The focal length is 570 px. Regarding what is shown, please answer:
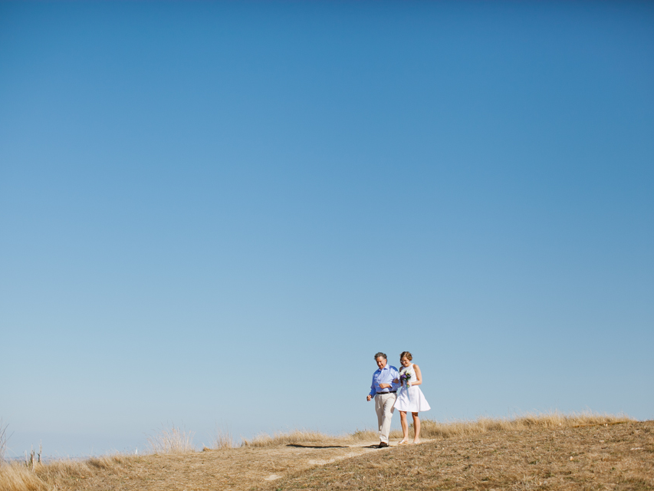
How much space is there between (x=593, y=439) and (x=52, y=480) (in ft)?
37.7

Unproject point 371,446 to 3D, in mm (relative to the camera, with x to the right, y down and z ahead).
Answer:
(1194, 5378, 15203)

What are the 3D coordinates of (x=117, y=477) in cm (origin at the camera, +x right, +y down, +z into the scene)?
(-467, 520, 1285)

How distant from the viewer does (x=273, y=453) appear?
575 inches

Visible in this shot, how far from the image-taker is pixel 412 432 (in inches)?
735

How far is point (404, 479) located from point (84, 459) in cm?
971

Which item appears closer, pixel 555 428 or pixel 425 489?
pixel 425 489

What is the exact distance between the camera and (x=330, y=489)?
32.5 feet

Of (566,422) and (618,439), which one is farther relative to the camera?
(566,422)

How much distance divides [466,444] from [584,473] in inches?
152

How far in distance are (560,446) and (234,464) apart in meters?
7.21

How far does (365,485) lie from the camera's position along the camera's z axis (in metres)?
9.82

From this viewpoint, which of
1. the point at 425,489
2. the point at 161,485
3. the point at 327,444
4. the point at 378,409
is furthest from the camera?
the point at 327,444

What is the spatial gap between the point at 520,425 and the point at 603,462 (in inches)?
322

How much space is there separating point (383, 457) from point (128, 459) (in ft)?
23.0

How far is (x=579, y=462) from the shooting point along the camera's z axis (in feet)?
29.4

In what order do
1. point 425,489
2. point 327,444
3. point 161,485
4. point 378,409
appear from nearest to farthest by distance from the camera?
point 425,489 → point 161,485 → point 378,409 → point 327,444

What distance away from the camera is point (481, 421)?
1785cm

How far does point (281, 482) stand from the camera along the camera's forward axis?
11081 millimetres

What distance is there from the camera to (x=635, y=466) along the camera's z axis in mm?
8427

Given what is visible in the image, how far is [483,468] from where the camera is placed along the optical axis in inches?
375

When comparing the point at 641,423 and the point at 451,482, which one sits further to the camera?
the point at 641,423

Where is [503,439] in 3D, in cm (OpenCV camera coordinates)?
(377, 415, 1209)
